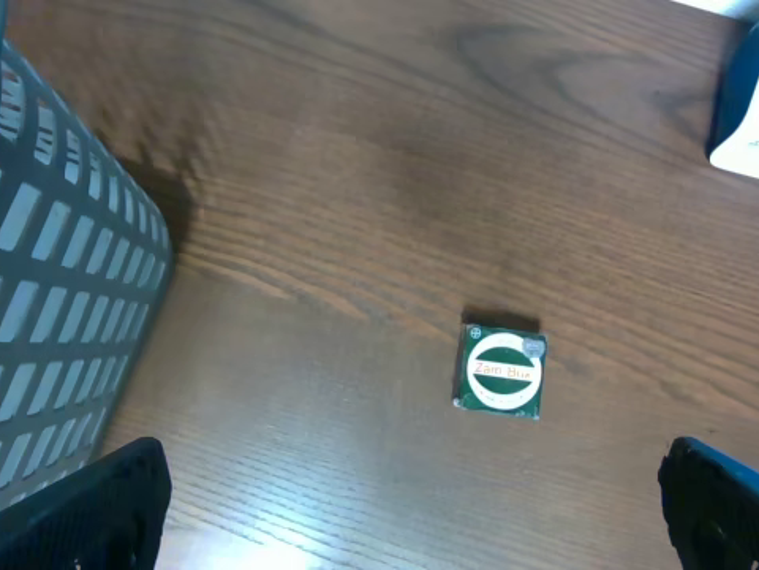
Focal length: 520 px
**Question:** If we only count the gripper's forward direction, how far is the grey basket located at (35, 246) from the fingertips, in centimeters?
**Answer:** Looks like 12.1 cm.

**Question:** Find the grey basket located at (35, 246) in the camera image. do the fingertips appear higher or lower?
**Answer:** In the camera image, the fingertips appear lower than the grey basket located at (35, 246).

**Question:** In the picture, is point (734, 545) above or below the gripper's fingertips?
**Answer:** Point (734, 545) appears below the gripper's fingertips in the picture.

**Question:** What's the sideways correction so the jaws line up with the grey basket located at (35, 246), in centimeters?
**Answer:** Estimate: 15.1 cm to the left.

